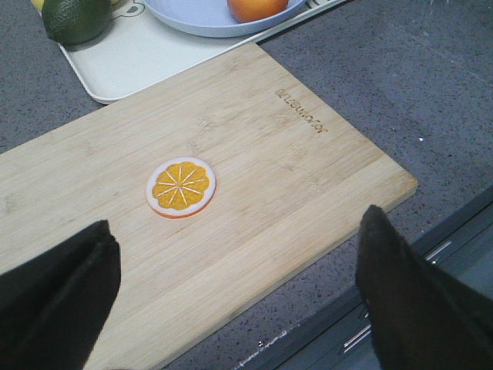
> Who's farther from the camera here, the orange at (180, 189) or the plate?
the plate
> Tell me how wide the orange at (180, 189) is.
5.5 cm
